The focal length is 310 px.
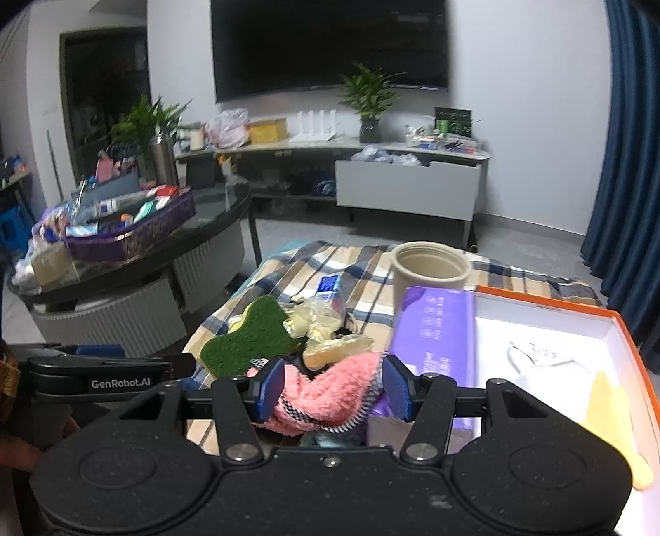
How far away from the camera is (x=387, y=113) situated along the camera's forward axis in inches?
57.51

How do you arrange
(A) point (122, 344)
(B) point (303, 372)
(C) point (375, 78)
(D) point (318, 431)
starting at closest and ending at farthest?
(D) point (318, 431)
(B) point (303, 372)
(A) point (122, 344)
(C) point (375, 78)

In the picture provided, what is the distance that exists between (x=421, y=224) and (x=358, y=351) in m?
1.48

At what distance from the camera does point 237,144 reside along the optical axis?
5.016 ft

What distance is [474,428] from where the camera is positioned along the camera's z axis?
166 millimetres

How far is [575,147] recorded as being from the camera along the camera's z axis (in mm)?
1138

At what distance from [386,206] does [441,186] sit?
26.2 cm

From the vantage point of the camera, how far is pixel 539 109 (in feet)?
3.69

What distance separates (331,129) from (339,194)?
514 millimetres

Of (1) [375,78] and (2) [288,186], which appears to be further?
(2) [288,186]

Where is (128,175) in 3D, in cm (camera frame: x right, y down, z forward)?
(-55.4, -31.0, 66.4)

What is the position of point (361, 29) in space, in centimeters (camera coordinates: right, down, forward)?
(15.7, -135.0, 116.9)

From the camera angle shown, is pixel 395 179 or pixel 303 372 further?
pixel 395 179

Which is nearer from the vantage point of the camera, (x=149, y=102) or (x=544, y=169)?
(x=544, y=169)

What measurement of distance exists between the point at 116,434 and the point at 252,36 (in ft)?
6.72

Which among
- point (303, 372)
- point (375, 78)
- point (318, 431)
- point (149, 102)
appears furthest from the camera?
point (149, 102)

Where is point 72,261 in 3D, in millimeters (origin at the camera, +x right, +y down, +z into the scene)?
(-557, -59, 483)

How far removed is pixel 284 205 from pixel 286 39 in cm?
102.6

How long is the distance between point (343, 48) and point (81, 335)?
168.4 centimetres

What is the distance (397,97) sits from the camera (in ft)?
4.56

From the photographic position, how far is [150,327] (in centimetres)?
54.3

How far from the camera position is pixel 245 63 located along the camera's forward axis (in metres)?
1.45

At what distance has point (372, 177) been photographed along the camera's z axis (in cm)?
124.9
